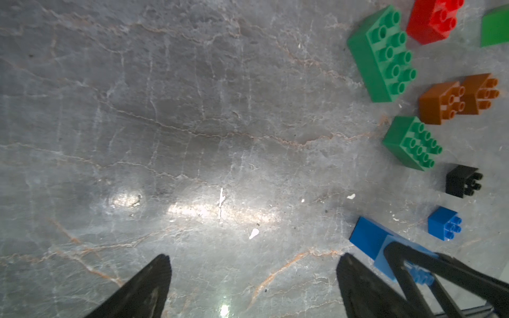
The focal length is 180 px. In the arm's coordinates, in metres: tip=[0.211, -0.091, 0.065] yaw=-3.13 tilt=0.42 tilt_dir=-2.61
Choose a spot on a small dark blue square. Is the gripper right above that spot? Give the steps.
Small dark blue square: pixel (443, 222)
Going straight down, the gripper lands at: (227, 207)
Error right in the picture ≈ 0.305 m
Error up in the picture ≈ -0.073 m
Picture right, in the arm's axes = (cos(yaw), sin(yaw)) = (cos(-3.13), sin(-3.13)) = (-1.000, -0.012)
Picture up, in the arm's axes = (-sin(yaw), cos(yaw)) = (0.012, -1.000)
Move = error right × picture right + error up × picture up = 0.305 × (-1.000, -0.012) + (-0.073) × (0.012, -1.000) = (-0.306, 0.069) m
Target = tip + move = (0.211, -0.091) + (-0.306, 0.069) = (-0.095, -0.022) m
Length of the move = √((-0.306)² + 0.069²) = 0.314 m
Lined up (within 0.02 m)? 0.314 ≥ 0.02, so no
